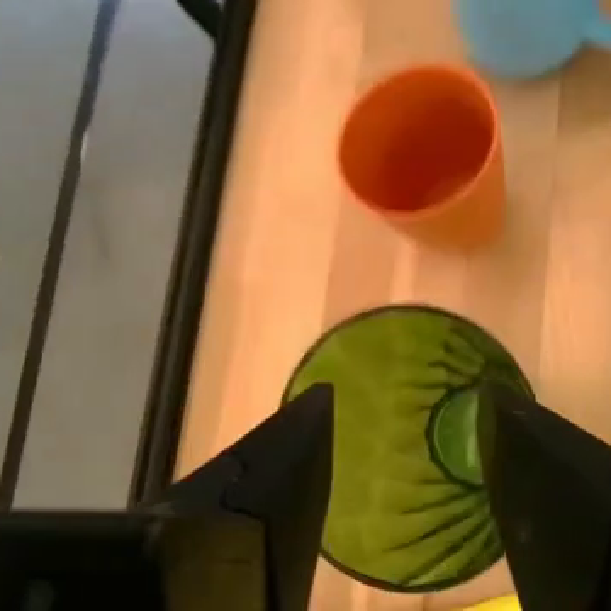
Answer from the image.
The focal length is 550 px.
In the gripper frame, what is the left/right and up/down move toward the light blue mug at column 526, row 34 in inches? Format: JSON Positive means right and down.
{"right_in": 3.4, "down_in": -3.8}
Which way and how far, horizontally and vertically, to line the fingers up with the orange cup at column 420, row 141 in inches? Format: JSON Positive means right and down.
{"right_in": 0.9, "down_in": -1.6}
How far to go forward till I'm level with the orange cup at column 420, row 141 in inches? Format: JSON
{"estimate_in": 8.5}
